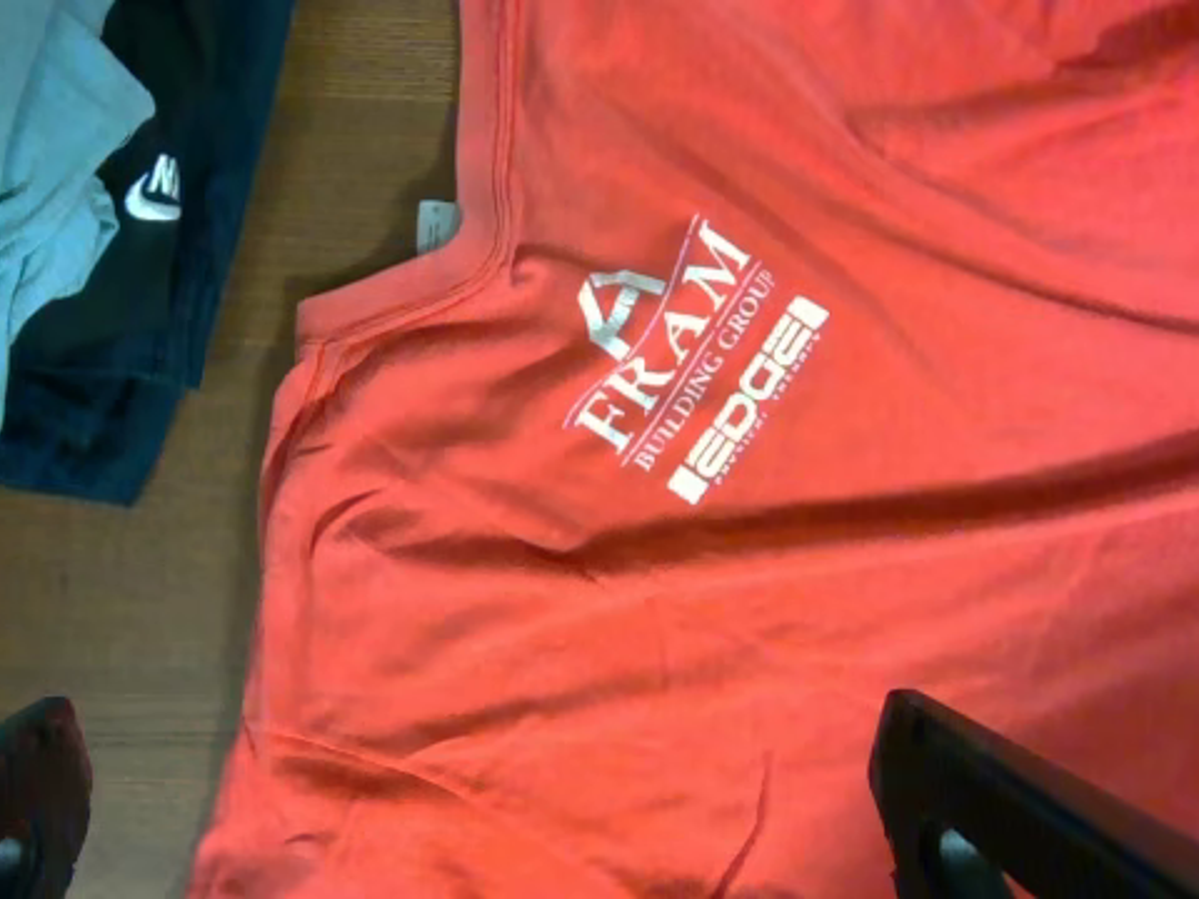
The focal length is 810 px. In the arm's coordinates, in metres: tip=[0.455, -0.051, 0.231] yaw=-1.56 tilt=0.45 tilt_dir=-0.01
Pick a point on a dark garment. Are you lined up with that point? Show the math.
Dark garment: pixel (111, 350)
Where the gripper would land: (475, 532)
Gap right in the image ≈ -0.134 m
Gap up in the image ≈ 0.067 m
Image right, in the arm's axes = (cos(yaw), sin(yaw)) = (cos(-1.56), sin(-1.56)) = (0.011, -1.000)
Image up, in the arm's axes = (-sin(yaw), cos(yaw)) = (1.000, 0.011)
Move = gap right × image right + gap up × image up = -0.134 × (0.011, -1.000) + 0.067 × (1.000, 0.011) = (0.066, 0.135) m
Target = tip + move = (0.455, -0.051) + (0.066, 0.135) = (0.521, 0.084) m
Distance to move = √(0.066² + 0.135²) = 0.150 m
Lined up (within 0.02 m)? 0.150 ≥ 0.02, so no
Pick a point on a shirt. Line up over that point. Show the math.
Shirt: pixel (793, 435)
Where the gripper would land: (475, 532)
Gap right in the image ≈ 0.129 m
Gap up in the image ≈ 0.041 m
Image right, in the arm's axes = (cos(yaw), sin(yaw)) = (cos(-1.56), sin(-1.56)) = (0.011, -1.000)
Image up, in the arm's axes = (-sin(yaw), cos(yaw)) = (1.000, 0.011)
Move = gap right × image right + gap up × image up = 0.129 × (0.011, -1.000) + 0.041 × (1.000, 0.011) = (0.042, -0.129) m
Target = tip + move = (0.455, -0.051) + (0.042, -0.129) = (0.497, -0.180) m
Distance to move = √(0.042² + (-0.129)²) = 0.136 m
Lined up already (within 0.02 m)? 0.136 ≥ 0.02, so no
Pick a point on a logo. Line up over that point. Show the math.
Logo: pixel (148, 208)
Where the gripper would land: (475, 532)
Gap right in the image ≈ -0.117 m
Gap up in the image ≈ 0.116 m
Image right, in the arm's axes = (cos(yaw), sin(yaw)) = (cos(-1.56), sin(-1.56)) = (0.011, -1.000)
Image up, in the arm's axes = (-sin(yaw), cos(yaw)) = (1.000, 0.011)
Move = gap right × image right + gap up × image up = -0.117 × (0.011, -1.000) + 0.116 × (1.000, 0.011) = (0.115, 0.118) m
Target = tip + move = (0.455, -0.051) + (0.115, 0.118) = (0.570, 0.067) m
Distance to move = √(0.115² + 0.118²) = 0.165 m
Lined up already (within 0.02 m)? 0.165 ≥ 0.02, so no
